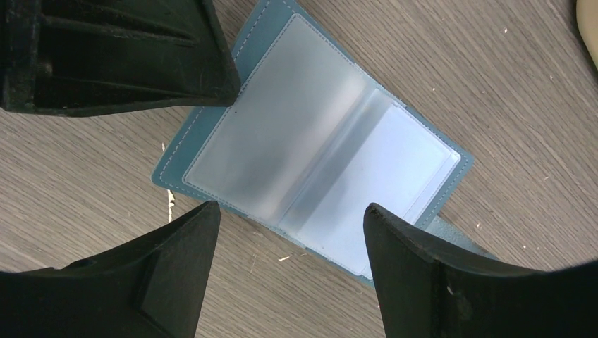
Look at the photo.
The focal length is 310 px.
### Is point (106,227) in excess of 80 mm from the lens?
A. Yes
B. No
A

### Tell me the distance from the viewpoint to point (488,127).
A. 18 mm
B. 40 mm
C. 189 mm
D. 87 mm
C

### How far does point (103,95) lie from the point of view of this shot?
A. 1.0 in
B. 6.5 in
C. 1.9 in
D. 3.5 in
D

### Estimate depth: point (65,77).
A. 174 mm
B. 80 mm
B

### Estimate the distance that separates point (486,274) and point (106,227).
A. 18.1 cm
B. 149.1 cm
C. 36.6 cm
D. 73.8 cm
A

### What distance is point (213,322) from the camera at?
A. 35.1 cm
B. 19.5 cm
B

